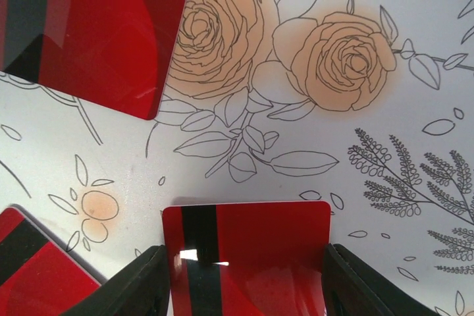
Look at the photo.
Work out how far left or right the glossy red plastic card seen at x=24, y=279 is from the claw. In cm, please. Left: 8.2cm
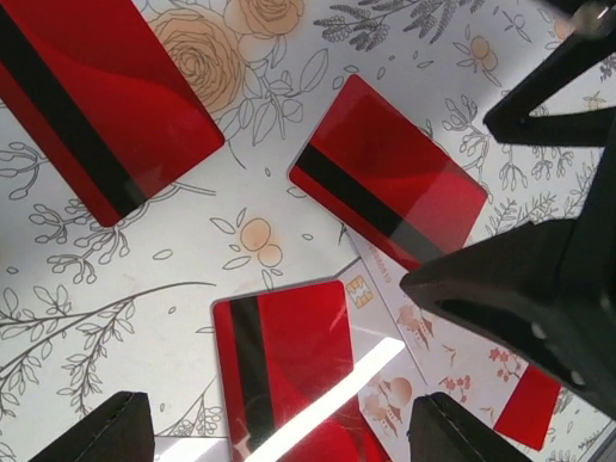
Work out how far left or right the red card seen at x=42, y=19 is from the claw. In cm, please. Left: 7.7cm
